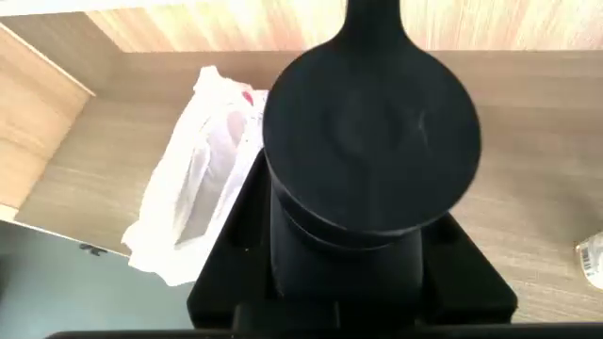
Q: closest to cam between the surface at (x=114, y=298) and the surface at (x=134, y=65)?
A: The surface at (x=134, y=65) is the nearer one.
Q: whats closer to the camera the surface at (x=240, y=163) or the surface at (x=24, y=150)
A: The surface at (x=240, y=163), by the look of it.
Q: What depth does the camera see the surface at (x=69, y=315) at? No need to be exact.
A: Around 1220mm.
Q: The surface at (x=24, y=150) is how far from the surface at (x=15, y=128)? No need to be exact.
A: approx 48mm
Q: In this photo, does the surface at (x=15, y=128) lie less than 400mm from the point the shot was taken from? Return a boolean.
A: false
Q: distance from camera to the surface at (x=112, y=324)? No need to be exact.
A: Roughly 1165mm.
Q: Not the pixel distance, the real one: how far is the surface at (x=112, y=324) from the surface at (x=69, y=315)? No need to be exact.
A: Around 216mm.
